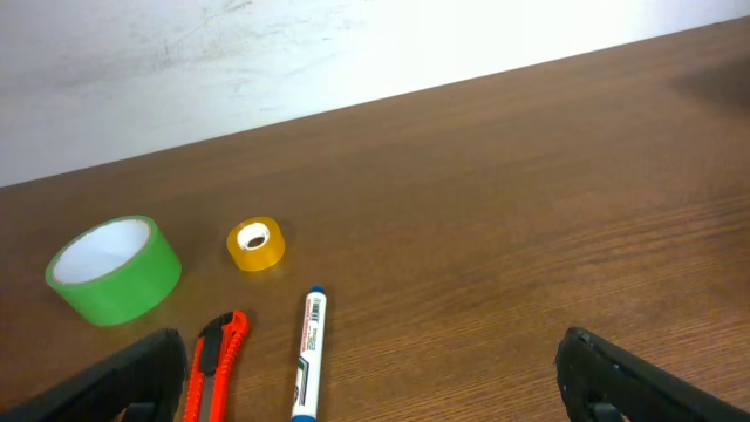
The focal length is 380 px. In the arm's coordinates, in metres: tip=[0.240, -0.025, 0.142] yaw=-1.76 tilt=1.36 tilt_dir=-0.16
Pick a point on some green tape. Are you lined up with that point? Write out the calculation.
Green tape: pixel (91, 263)
Spot straight below the gripper: below the picture
Offset right in the picture ~ -0.285 m
Offset up in the picture ~ 0.192 m
Picture right, in the arm's axes = (cos(yaw), sin(yaw)) = (cos(-1.76), sin(-1.76)) = (-0.188, -0.982)
Picture up, in the arm's axes = (-sin(yaw), cos(yaw)) = (0.982, -0.188)
Move = offset right * picture right + offset up * picture up = -0.285 * (-0.188, -0.982) + 0.192 * (0.982, -0.188) = (0.242, 0.244) m
New position = tip + move = (0.240, -0.025) + (0.242, 0.244) = (0.482, 0.219) m
Length of the move = sqrt(0.242**2 + 0.244**2) = 0.344 m
Lined up (within 0.02 m)? 0.344 >= 0.02, so no
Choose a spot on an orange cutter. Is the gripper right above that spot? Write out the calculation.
Orange cutter: pixel (225, 332)
Spot straight below the gripper: below the picture
Offset right in the picture ~ -0.134 m
Offset up in the picture ~ 0.113 m
Picture right, in the arm's axes = (cos(yaw), sin(yaw)) = (cos(-1.76), sin(-1.76)) = (-0.188, -0.982)
Picture up, in the arm's axes = (-sin(yaw), cos(yaw)) = (0.982, -0.188)
Move = offset right * picture right + offset up * picture up = -0.134 * (-0.188, -0.982) + 0.113 * (0.982, -0.188) = (0.136, 0.110) m
New position = tip + move = (0.240, -0.025) + (0.136, 0.110) = (0.376, 0.085) m
Length of the move = sqrt(0.136**2 + 0.110**2) = 0.175 m
Lined up (within 0.02 m)? 0.175 >= 0.02, so no
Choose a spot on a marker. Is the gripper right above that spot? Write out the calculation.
Marker: pixel (313, 322)
Spot straight below the gripper: below the picture
Offset right in the picture ~ -0.065 m
Offset up in the picture ~ 0.112 m
Picture right, in the arm's axes = (cos(yaw), sin(yaw)) = (cos(-1.76), sin(-1.76)) = (-0.188, -0.982)
Picture up, in the arm's axes = (-sin(yaw), cos(yaw)) = (0.982, -0.188)
Move = offset right * picture right + offset up * picture up = -0.065 * (-0.188, -0.982) + 0.112 * (0.982, -0.188) = (0.122, 0.043) m
New position = tip + move = (0.240, -0.025) + (0.122, 0.043) = (0.362, 0.018) m
Length of the move = sqrt(0.122**2 + 0.043**2) = 0.129 m
Lined up (within 0.02 m)? 0.129 >= 0.02, so no
